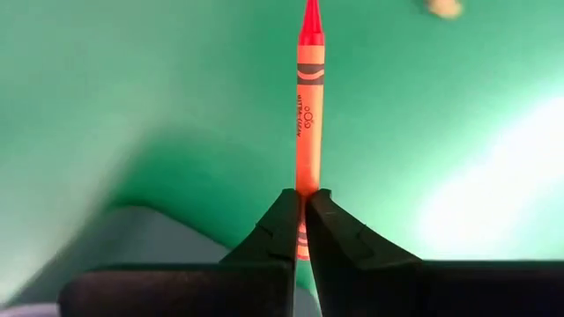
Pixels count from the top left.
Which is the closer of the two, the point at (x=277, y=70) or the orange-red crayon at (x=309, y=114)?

the orange-red crayon at (x=309, y=114)

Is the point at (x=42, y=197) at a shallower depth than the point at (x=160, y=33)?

no

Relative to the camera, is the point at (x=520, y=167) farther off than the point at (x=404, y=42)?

yes

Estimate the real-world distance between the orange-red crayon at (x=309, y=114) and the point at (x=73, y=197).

6.3 inches

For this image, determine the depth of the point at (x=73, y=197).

6.7 inches

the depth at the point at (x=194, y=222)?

7.4 inches

